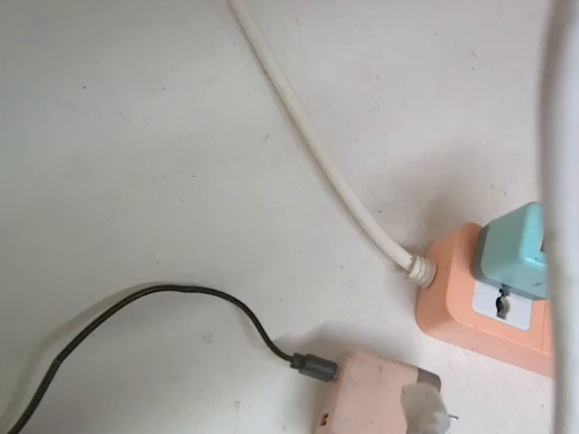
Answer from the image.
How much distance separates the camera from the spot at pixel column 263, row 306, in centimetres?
around 22.5 centimetres
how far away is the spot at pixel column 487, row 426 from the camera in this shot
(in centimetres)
around 22.4 centimetres
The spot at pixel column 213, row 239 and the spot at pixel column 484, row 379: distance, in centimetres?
around 14.4 centimetres
